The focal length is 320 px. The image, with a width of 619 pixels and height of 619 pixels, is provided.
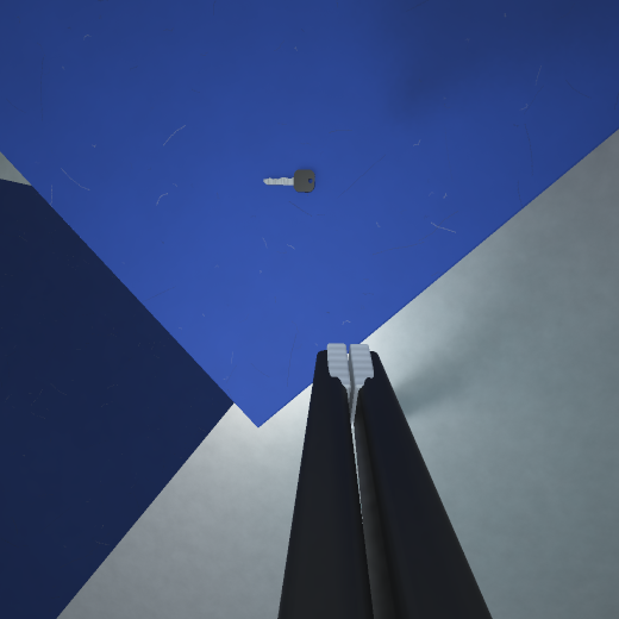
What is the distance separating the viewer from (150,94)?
28.8 centimetres

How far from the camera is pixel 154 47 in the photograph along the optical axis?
28.1cm

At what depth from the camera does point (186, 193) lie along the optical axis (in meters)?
0.298

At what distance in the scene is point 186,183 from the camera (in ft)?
0.973

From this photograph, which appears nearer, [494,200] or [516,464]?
[494,200]

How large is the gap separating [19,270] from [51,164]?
0.467 meters

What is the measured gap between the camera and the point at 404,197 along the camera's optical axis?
0.892ft

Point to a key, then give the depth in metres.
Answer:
[295,181], 0.279 metres

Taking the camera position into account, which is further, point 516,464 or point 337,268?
point 516,464

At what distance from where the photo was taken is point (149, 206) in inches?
12.01

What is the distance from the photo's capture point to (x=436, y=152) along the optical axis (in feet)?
0.862

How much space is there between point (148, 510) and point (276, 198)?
146.6 cm

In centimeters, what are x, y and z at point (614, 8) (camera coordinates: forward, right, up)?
(23.1, 22.3, 21.9)

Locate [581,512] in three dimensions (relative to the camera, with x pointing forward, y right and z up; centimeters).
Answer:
(101.9, 88.0, -65.6)

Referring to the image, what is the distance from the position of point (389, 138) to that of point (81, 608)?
2158 millimetres

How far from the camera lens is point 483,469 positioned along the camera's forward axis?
3.415ft

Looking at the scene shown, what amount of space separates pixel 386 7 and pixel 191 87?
174 mm

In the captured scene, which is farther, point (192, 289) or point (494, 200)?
point (192, 289)
